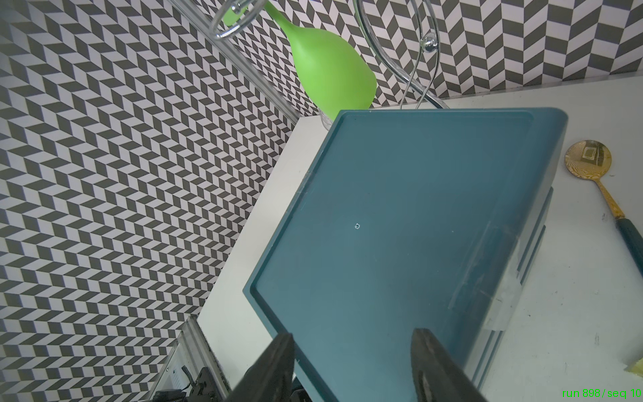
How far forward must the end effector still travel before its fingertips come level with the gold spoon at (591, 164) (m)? 0.211
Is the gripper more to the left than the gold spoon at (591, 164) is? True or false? true
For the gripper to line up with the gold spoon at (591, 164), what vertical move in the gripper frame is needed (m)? up 0.008
